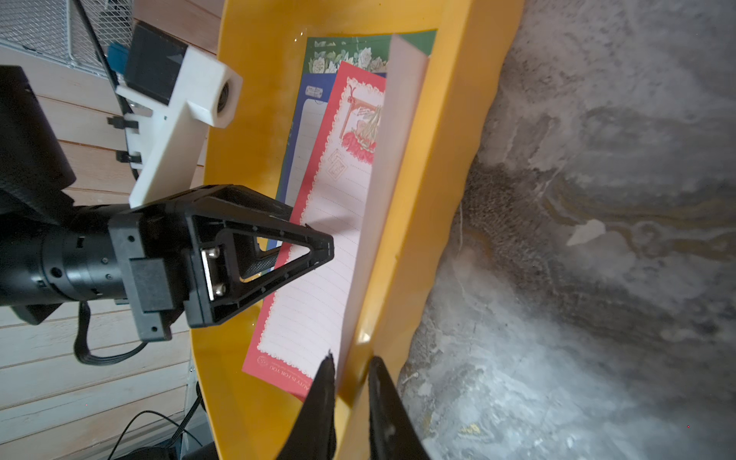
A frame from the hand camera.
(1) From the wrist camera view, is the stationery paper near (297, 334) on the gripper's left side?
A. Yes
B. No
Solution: A
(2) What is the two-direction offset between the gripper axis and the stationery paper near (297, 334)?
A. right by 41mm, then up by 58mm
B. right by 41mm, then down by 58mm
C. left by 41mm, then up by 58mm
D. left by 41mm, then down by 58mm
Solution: D
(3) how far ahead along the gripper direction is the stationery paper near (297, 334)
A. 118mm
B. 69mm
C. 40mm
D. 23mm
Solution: B
